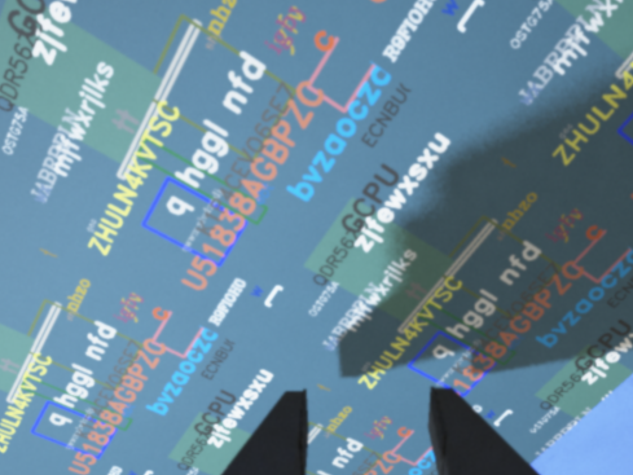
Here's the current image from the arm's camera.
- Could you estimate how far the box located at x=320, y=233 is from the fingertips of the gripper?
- 0.045m away.
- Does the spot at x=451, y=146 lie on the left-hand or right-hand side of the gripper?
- The answer is right.
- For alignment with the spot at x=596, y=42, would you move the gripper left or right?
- I'd say right.
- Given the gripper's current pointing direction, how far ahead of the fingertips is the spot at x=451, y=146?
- 0.011m or so.
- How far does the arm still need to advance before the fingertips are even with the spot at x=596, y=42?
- Something like 0.010m.
